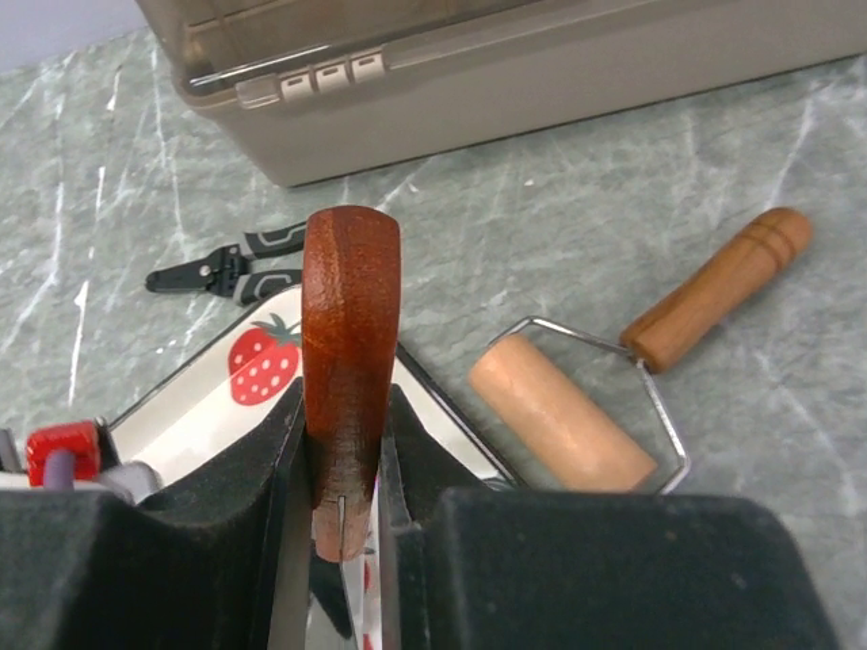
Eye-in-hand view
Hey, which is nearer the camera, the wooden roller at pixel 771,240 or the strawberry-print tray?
wooden roller
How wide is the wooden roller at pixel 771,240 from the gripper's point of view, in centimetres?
2.5
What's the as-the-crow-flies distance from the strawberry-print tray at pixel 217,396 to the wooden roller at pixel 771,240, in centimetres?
32.7
